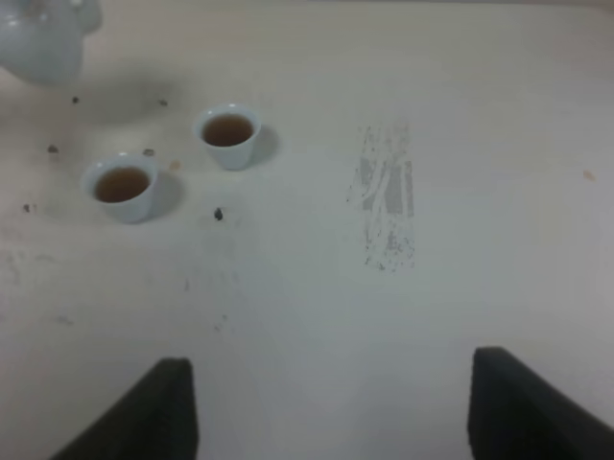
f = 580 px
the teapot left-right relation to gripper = Left
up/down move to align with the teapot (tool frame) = Up by 4.4 cm
